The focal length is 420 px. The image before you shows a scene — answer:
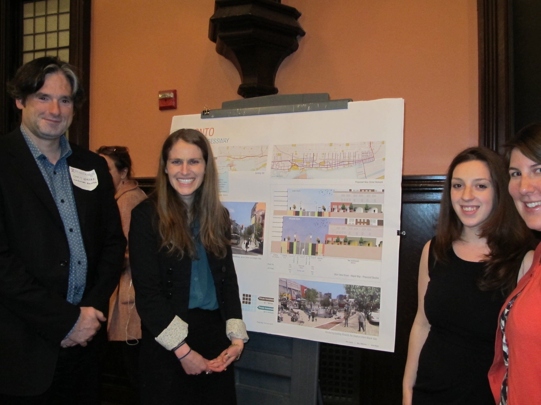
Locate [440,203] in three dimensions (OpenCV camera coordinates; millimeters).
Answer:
(786, 6, 1906)

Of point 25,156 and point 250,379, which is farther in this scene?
point 250,379

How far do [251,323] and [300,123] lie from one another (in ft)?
2.66

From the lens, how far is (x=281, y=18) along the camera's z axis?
2.20 metres

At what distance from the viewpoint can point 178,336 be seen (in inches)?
52.4

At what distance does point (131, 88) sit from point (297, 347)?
213 cm

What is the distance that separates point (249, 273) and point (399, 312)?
0.96 m

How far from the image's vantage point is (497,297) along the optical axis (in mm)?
1171

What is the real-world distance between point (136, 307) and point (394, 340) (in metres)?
0.92

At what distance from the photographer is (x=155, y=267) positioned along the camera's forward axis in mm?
1392

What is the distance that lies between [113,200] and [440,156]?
1.62 m

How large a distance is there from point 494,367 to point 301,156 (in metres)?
0.94

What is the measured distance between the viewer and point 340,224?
1521 mm

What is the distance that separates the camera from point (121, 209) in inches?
84.6

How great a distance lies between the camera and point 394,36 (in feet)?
7.38

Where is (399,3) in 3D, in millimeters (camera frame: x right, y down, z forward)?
(696, -1067, 2240)

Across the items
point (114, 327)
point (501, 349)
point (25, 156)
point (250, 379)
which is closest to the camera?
point (501, 349)

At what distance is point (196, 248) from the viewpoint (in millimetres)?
1456

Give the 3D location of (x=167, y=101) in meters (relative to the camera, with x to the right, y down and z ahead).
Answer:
(-0.66, -0.66, 2.72)

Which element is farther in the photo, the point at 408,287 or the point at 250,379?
the point at 408,287

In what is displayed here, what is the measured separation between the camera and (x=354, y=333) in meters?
1.47

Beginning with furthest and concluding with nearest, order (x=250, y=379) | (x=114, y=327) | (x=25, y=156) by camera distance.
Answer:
(x=114, y=327) → (x=250, y=379) → (x=25, y=156)

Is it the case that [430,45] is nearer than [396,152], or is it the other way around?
[396,152]
